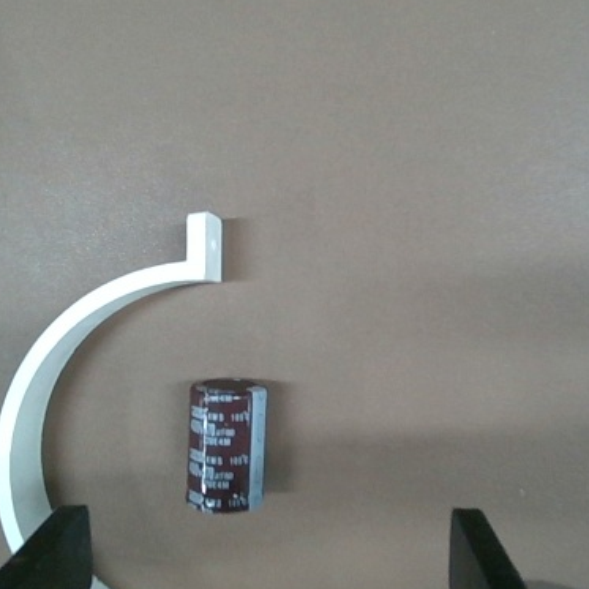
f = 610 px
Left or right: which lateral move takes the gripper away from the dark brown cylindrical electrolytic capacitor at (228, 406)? Right.
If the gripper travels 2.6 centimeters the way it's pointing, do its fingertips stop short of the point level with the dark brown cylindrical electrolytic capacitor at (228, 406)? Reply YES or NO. YES.
